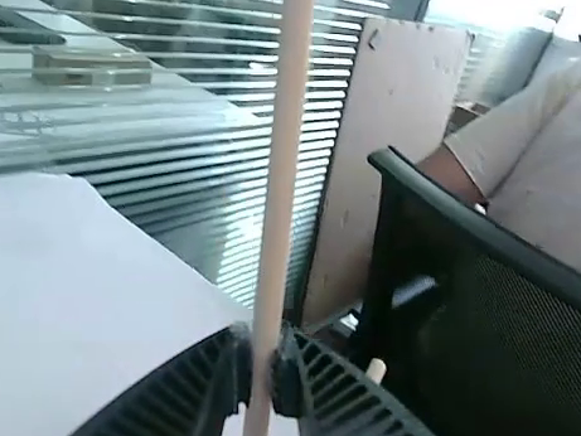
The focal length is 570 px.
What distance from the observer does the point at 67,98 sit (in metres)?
0.805

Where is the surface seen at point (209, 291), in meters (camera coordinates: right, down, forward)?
(-0.083, 0.076, 0.583)

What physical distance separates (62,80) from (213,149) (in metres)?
0.302

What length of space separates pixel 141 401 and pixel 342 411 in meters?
0.035

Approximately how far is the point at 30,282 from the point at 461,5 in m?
1.239

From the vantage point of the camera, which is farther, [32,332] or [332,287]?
[332,287]

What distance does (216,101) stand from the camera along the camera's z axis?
99.1cm

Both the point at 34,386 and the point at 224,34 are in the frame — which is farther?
the point at 224,34

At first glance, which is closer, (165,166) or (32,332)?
(32,332)

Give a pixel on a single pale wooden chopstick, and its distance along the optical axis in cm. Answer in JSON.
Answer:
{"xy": [289, 135], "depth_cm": 12.3}

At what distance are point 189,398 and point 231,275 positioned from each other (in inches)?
43.73

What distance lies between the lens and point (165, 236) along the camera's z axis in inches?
40.35

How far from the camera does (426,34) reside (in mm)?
1145

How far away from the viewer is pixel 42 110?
78.6 cm

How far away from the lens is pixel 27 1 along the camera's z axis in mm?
721

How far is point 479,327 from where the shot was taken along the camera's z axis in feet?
2.027

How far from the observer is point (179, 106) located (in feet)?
3.101

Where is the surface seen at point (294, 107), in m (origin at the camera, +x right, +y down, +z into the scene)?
(0.001, -0.023, 0.121)
